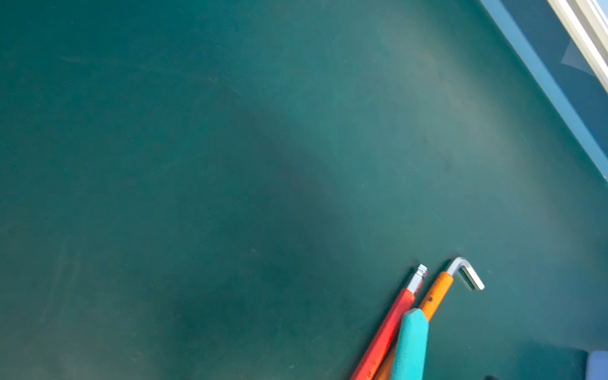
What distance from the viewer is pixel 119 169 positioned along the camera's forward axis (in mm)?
165

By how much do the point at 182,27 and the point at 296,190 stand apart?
12.3 centimetres

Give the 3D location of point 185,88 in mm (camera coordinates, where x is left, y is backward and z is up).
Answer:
(72, -193, 58)

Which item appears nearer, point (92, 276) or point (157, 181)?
point (92, 276)

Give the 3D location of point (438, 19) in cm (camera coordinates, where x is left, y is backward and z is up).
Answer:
(-15.9, -33.2, 18.5)

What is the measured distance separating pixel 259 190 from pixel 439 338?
0.18 meters

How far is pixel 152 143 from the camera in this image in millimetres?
176

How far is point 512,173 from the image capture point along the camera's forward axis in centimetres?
30.6

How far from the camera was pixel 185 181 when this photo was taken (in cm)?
17.5

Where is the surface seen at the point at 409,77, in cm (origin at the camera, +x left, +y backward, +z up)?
(-10.7, -28.1, 10.3)

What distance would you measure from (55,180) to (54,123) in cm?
2.8

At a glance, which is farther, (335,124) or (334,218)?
(335,124)

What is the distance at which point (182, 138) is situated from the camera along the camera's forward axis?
182 mm

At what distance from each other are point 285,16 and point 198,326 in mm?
220

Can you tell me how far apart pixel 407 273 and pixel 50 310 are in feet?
0.69

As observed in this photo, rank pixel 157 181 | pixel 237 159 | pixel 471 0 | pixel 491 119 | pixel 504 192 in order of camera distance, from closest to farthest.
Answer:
pixel 157 181 → pixel 237 159 → pixel 504 192 → pixel 491 119 → pixel 471 0

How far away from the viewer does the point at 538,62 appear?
0.39 metres

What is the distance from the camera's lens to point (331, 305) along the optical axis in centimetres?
18.3

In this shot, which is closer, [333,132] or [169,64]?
[169,64]

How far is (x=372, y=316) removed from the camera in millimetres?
190

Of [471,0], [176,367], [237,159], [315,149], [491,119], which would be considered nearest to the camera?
[176,367]

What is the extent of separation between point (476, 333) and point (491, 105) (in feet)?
0.82

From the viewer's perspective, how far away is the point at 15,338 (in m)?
0.13
